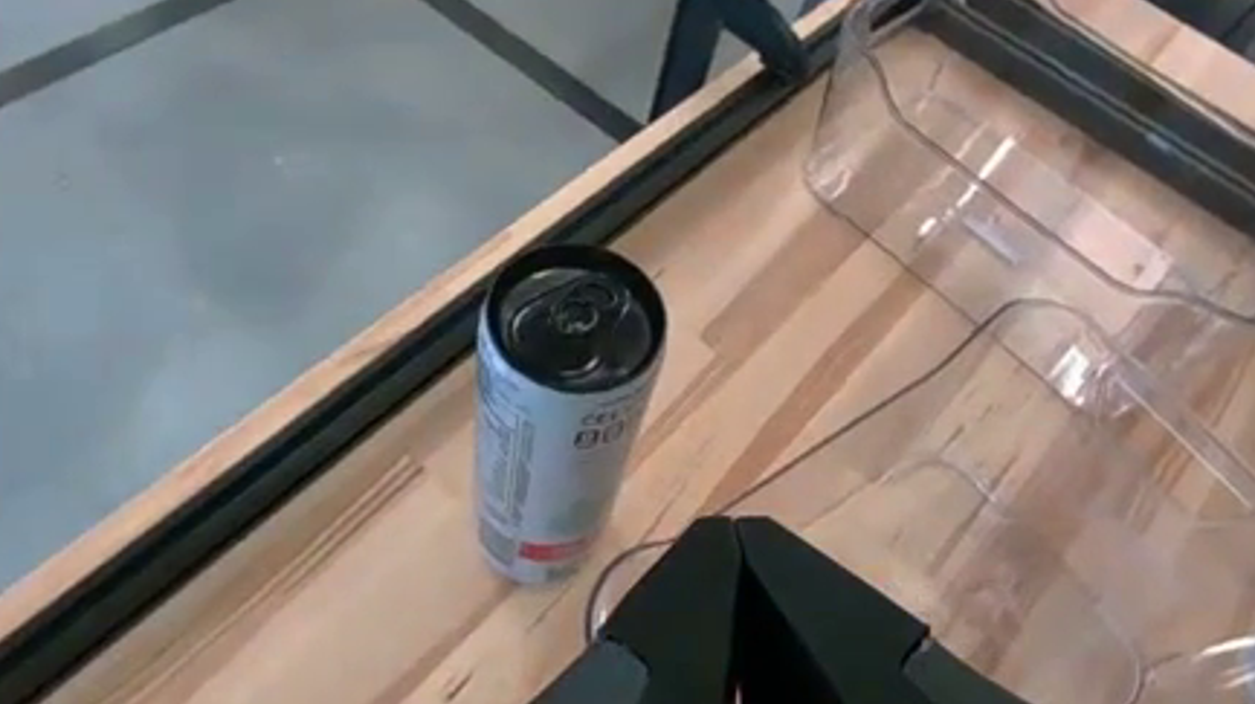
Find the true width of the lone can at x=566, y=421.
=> 5.0cm.
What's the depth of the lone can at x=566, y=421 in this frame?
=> 27.9cm.
